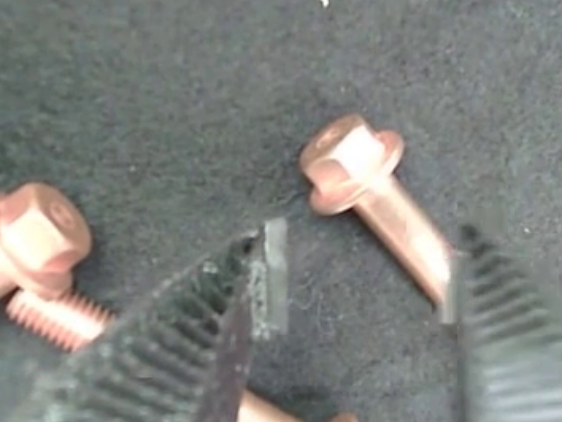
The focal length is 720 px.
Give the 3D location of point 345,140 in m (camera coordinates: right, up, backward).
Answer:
(0.012, 0.013, -0.136)

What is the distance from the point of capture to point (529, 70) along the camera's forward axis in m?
0.153

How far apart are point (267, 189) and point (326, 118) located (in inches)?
0.74

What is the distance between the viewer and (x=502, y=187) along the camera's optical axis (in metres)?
0.157

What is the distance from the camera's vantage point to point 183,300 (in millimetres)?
111

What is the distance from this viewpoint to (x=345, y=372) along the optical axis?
155 mm

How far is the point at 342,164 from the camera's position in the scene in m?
0.137

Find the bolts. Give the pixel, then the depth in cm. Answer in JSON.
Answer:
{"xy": [353, 165], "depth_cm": 13.7}

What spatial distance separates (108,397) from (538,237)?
10.4 cm

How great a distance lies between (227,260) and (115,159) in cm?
3.6

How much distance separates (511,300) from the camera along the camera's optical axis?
0.105 metres

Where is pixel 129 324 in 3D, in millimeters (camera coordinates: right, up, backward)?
(-21, -16, -105)

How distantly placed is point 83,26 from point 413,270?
0.081m

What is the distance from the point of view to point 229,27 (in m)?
0.140

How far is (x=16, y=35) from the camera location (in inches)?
5.35

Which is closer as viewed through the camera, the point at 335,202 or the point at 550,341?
the point at 550,341

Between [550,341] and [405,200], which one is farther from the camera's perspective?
[405,200]

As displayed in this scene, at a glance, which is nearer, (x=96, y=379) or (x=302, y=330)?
(x=96, y=379)
